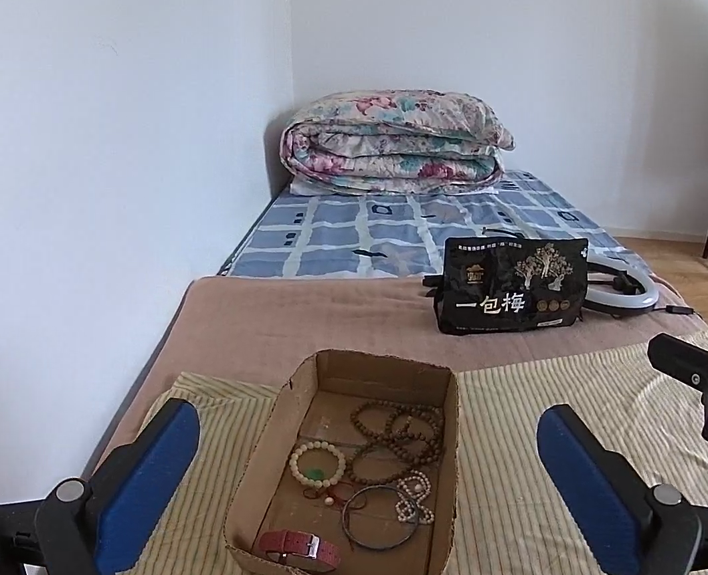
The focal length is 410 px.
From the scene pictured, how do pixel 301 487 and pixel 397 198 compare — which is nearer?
pixel 301 487

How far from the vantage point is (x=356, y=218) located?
43.07 inches

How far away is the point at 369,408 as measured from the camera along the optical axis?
18.20 inches

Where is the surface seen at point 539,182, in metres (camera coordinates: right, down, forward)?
(0.742, -0.423, 1.509)

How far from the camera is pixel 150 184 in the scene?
0.562 metres

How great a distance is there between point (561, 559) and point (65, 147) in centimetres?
65.4

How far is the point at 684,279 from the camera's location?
1.434 m

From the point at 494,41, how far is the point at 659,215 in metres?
1.292

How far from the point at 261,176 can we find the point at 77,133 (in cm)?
82.1

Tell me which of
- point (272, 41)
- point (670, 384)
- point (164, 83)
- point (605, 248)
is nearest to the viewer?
point (670, 384)

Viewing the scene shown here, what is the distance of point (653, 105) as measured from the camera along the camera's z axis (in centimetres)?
150.2

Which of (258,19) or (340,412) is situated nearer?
(340,412)

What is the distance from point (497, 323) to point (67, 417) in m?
0.593

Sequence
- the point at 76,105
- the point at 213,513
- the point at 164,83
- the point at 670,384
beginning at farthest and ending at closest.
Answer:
1. the point at 164,83
2. the point at 670,384
3. the point at 76,105
4. the point at 213,513

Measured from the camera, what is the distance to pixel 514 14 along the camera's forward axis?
138.9 centimetres

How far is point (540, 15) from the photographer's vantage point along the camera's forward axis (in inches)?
54.10

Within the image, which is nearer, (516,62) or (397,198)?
(397,198)

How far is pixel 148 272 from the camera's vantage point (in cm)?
56.9

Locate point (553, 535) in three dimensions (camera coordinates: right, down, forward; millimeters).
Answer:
(185, 233, 304)

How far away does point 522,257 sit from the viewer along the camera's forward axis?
0.567 m

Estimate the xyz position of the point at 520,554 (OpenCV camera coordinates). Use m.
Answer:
(0.149, 0.241, 0.292)

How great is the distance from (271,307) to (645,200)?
204.2 cm

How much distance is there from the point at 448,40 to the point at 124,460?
181.2 centimetres
